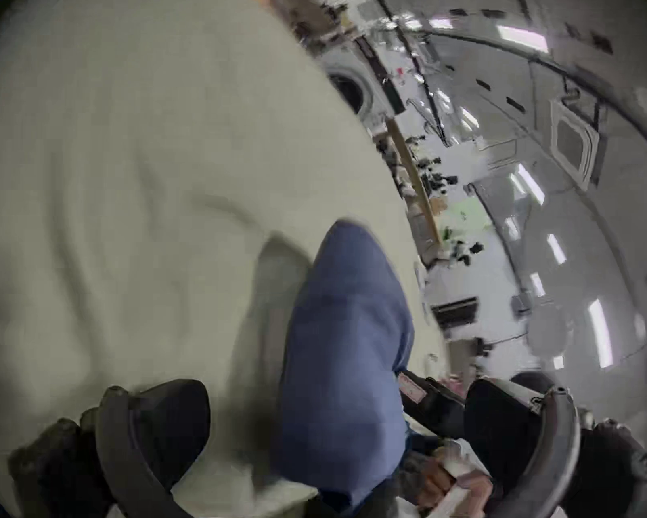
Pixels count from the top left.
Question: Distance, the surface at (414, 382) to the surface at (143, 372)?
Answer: 24.9 centimeters

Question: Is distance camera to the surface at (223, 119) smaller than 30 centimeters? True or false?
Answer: True

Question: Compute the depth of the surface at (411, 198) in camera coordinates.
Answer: 435.4 centimeters

